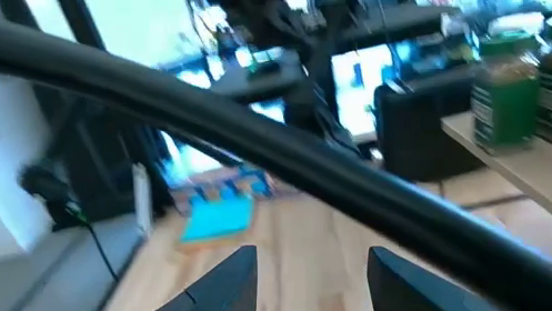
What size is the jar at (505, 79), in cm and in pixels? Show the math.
True size ≈ 10.4 cm
Endpoints: (500, 151), (509, 33)
Size in the image = √((509 − 500)² + (151 − 33)²) = 118 px
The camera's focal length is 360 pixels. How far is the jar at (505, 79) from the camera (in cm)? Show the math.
Distance from the camera = focal length × true size ÷ size in the image = 360 × 10.4 ÷ 118 = 31.7 cm
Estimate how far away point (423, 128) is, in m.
0.588
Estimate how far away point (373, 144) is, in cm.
74.8
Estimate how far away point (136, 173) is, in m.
0.764
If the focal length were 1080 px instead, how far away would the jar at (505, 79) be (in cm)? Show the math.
Distance from the camera = focal length × true size ÷ size in the image = 1080 × 10.4 ÷ 118 = 95.2 cm
